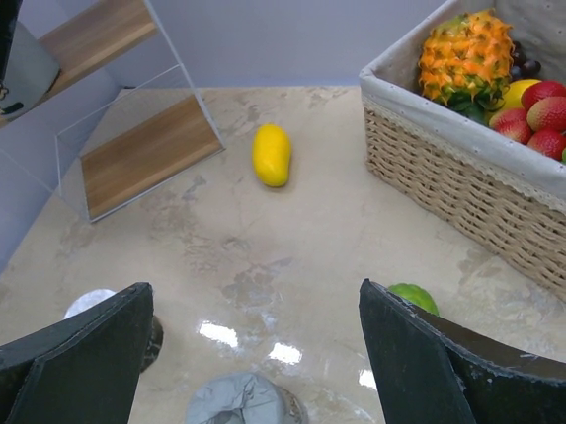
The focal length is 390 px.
Prompt: If the image's left-right axis were reversed, which side of the green lime would the yellow mango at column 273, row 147 be on: right or left?
Response: right

Prompt: To increase the gap between the green lime and the yellow mango by moving only the green lime, do I sweep it right or left in the image?
Response: right

Prompt: Would the yellow mango need a longer hook than the green lime to pull it in to the camera?
Response: yes

Prompt: With fake shallow focus locked on the nearest part of the scene, which of the green lime or the yellow mango would look softer?
Response: the yellow mango

